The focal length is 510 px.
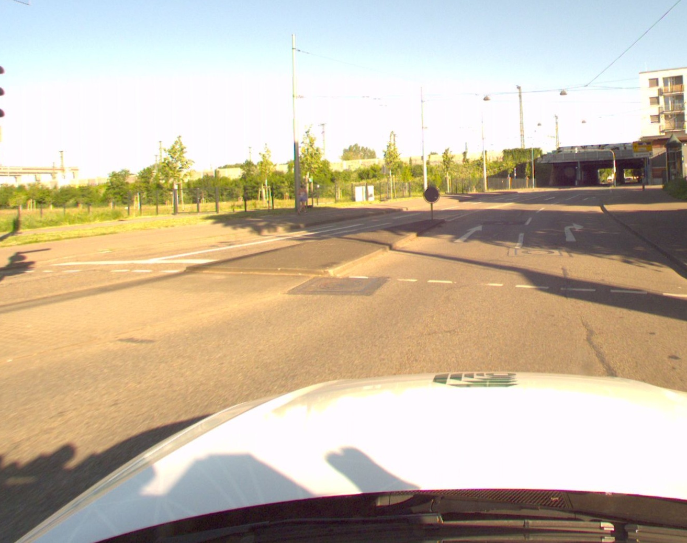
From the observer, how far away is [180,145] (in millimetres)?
39436

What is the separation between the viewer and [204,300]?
24.9ft

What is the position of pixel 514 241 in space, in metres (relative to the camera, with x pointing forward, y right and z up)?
(12.36, 4.35, 0.67)

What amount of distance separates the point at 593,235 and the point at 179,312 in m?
10.8

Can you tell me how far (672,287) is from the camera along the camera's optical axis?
21.2 feet

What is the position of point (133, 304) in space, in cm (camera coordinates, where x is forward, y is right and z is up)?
(764, -258, -34)

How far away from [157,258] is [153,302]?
25.5 feet

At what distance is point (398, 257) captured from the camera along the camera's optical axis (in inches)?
426

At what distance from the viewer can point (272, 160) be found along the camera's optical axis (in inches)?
1945

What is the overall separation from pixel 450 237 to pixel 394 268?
5401 mm

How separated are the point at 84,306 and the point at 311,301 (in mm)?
3018

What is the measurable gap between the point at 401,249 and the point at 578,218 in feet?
35.4

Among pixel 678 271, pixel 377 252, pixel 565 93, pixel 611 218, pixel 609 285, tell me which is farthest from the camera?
pixel 565 93

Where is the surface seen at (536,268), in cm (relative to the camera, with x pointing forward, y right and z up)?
(842, 334, -1)

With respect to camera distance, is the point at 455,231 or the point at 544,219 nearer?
the point at 455,231

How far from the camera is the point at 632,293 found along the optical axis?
20.3ft

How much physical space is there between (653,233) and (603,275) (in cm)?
603

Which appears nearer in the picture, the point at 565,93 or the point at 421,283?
the point at 421,283

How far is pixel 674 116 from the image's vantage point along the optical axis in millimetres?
64792

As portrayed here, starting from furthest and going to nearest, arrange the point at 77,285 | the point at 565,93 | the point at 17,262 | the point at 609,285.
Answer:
the point at 565,93 → the point at 17,262 → the point at 77,285 → the point at 609,285

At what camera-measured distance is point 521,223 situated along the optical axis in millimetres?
18290

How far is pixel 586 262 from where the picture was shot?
8.72 m

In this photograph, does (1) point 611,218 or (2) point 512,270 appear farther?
(1) point 611,218
